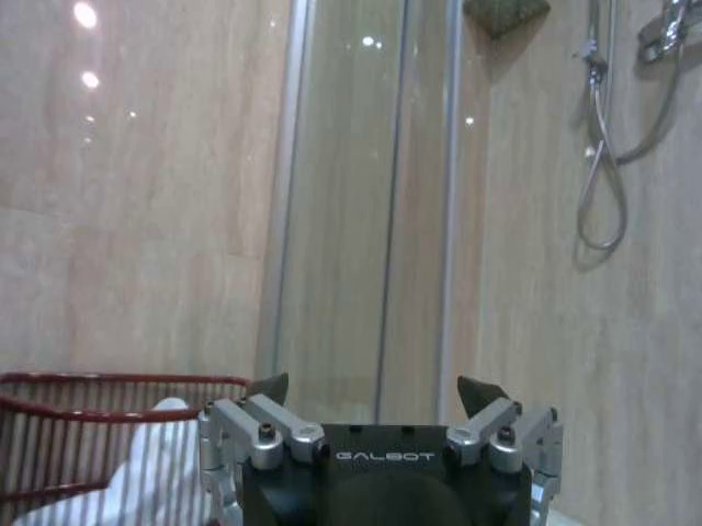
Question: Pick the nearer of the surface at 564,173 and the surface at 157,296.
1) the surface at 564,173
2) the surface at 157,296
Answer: 2

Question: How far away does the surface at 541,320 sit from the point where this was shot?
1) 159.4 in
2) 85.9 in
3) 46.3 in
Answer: 3

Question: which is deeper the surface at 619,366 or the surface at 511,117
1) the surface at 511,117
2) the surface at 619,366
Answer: 1

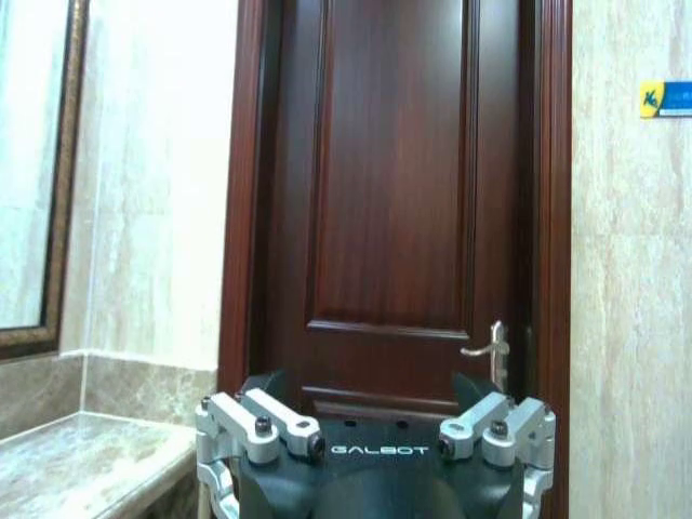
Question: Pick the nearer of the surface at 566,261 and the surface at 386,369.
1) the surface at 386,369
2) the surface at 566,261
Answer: 2

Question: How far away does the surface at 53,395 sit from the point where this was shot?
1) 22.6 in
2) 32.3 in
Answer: 2

